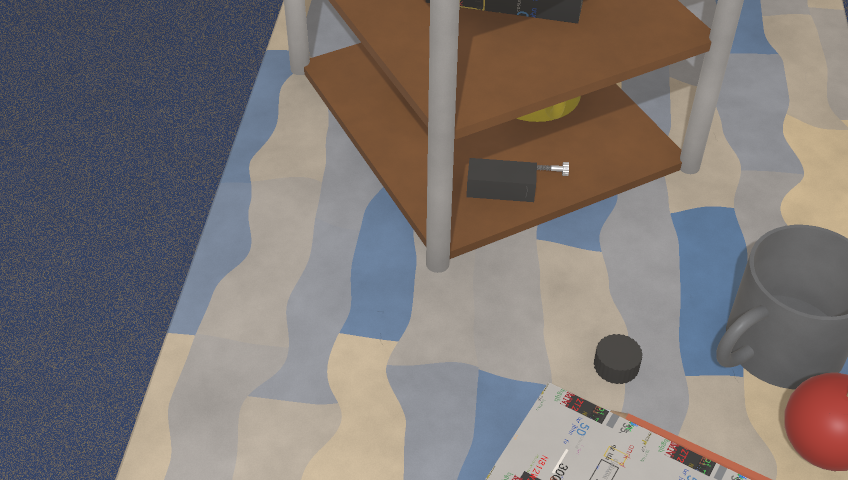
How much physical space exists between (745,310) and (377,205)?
12.51 inches

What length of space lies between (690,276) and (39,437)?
1076 mm

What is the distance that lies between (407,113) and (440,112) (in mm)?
246

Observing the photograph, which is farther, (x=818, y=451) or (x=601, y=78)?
(x=601, y=78)

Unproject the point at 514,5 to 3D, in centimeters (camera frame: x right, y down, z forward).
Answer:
(7.3, -18.8, 89.9)

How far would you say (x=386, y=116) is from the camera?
1.020 meters

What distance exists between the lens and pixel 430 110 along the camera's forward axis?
78.4 centimetres

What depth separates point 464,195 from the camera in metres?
0.952

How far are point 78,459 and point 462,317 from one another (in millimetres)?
919

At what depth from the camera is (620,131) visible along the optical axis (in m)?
1.009

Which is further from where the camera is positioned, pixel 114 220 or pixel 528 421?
pixel 114 220

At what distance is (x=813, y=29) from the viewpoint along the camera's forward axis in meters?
1.129

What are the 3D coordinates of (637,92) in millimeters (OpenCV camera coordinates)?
(202, -140, 1060)

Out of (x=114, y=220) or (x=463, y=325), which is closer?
(x=463, y=325)

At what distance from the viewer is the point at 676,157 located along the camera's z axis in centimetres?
98.6

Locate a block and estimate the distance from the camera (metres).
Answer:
(501, 180), 0.934 metres

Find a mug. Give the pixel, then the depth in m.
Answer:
[783, 331], 0.791 m

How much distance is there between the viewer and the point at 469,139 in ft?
3.279

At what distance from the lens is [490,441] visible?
2.615 feet
